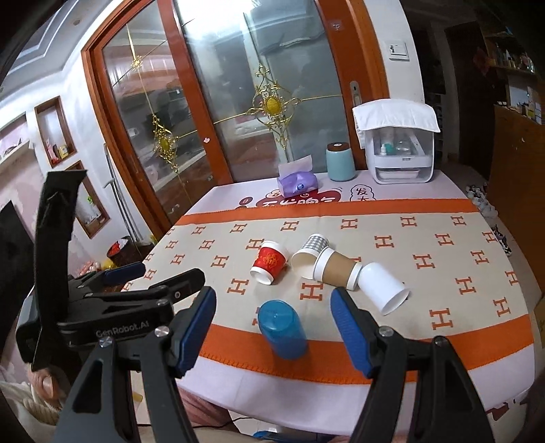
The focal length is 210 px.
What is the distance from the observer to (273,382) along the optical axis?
0.273 m

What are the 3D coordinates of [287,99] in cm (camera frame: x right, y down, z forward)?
(5.7, -54.4, 71.5)

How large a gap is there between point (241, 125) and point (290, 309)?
32.62 inches

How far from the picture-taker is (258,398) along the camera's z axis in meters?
0.254

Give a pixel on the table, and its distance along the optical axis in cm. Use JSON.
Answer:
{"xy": [340, 381], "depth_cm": 24.5}

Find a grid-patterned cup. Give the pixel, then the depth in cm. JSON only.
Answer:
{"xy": [309, 255], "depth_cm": 39.4}

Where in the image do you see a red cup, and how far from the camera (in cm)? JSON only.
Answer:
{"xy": [268, 262], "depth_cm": 42.4}

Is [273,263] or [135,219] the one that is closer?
[273,263]

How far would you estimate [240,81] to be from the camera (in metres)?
0.698

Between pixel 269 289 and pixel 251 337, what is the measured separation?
0.376 ft

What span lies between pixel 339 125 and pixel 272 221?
0.497 m

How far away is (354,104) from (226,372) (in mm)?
909

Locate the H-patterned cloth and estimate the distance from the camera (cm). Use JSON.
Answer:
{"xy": [425, 238], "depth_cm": 41.0}

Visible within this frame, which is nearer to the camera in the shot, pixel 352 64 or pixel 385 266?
pixel 385 266

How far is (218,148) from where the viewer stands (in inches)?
35.65

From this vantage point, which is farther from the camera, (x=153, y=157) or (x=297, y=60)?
(x=153, y=157)

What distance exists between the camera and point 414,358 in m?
0.061

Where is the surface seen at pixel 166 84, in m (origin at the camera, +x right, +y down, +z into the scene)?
(-0.610, -0.860, 0.850)

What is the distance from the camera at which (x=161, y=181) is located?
123.3 cm

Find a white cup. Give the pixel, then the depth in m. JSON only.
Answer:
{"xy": [385, 287], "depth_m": 0.300}

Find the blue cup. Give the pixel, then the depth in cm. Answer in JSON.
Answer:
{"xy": [282, 329], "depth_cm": 25.2}

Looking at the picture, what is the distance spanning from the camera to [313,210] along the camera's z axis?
0.626 metres

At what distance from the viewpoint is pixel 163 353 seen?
0.211 feet
